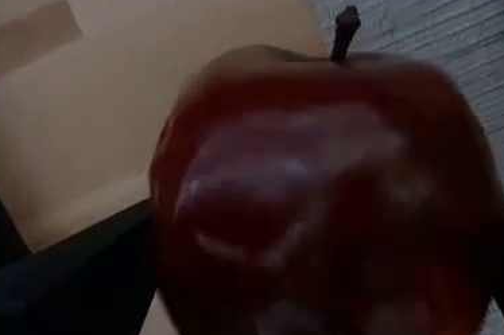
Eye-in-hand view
| camera depth of the red apple at x=332, y=210 | 0.069 m |
